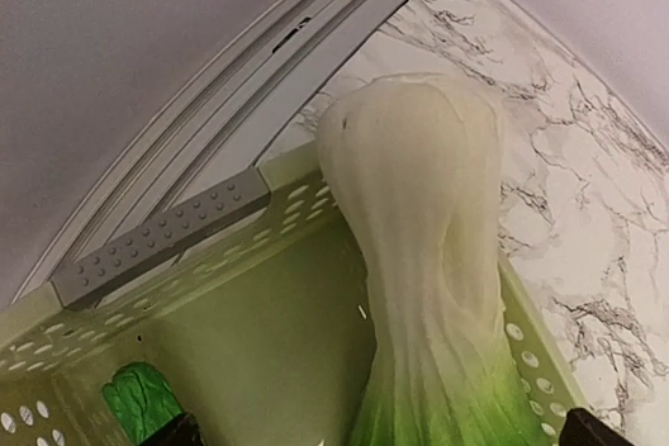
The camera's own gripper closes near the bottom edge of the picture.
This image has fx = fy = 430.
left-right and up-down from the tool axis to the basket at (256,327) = Left by 6 cm, down by 5 cm.
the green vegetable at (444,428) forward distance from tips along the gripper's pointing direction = 3 cm.
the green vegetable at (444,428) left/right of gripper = Right.
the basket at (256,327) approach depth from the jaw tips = 10 cm.
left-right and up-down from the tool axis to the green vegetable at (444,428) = Right by 2 cm, down by 3 cm.
